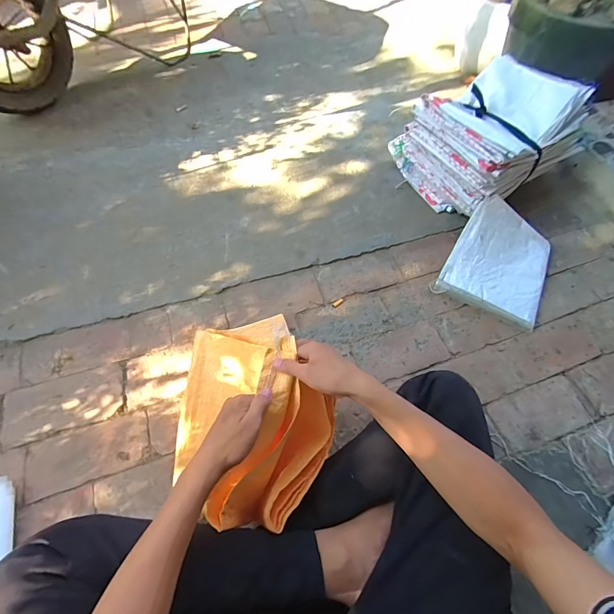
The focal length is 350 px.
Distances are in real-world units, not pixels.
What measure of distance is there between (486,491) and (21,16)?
167.8 cm

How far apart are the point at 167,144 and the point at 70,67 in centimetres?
49.0

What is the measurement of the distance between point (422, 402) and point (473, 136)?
62.1 cm

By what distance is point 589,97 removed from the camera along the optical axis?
80.0 centimetres

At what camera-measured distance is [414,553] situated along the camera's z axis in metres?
0.435

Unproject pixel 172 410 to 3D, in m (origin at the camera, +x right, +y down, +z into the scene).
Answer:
(-0.251, 0.194, 0.648)

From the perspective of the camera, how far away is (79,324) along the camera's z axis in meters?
0.727

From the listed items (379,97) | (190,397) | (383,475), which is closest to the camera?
(383,475)

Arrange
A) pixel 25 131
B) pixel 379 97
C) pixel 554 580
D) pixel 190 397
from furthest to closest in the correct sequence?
pixel 379 97 > pixel 25 131 > pixel 190 397 > pixel 554 580

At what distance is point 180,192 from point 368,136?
0.603m

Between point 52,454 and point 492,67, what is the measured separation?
1.343 meters

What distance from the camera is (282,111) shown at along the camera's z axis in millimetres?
1222

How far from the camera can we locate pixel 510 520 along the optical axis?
0.361 metres

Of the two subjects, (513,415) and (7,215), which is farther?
(7,215)

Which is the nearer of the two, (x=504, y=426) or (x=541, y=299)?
(x=504, y=426)

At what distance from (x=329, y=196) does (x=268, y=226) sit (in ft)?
0.620

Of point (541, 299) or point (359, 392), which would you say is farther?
point (541, 299)

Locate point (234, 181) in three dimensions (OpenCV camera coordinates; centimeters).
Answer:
(-20.1, -34.7, 96.1)

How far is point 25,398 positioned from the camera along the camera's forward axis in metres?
0.655

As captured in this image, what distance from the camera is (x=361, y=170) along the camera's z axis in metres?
1.006

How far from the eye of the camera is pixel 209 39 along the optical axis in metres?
1.402

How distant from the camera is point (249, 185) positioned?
95.7cm

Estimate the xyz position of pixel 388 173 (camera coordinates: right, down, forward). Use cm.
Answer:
(23.6, -38.8, 100.7)
